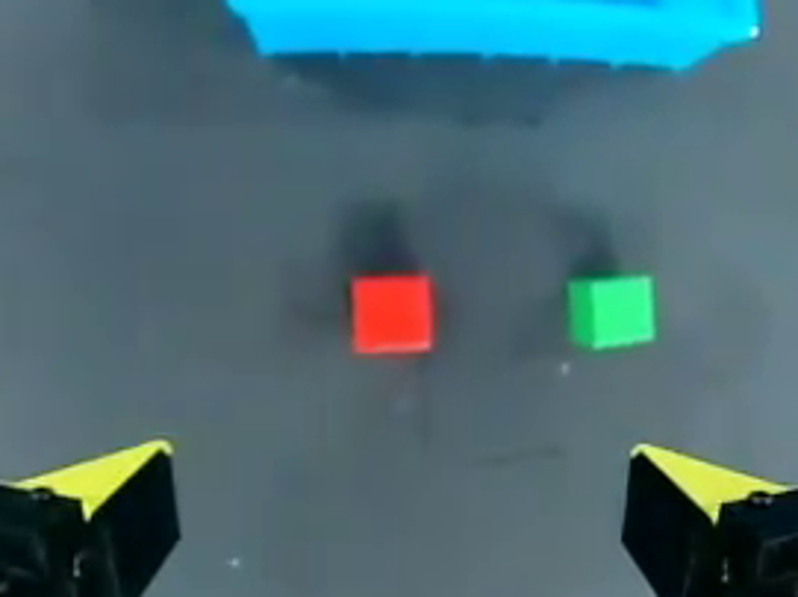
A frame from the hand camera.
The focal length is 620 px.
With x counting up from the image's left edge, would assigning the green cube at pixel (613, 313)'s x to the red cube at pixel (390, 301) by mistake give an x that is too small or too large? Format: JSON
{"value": "too large"}

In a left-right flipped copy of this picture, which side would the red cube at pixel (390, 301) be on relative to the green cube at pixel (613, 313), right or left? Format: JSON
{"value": "right"}

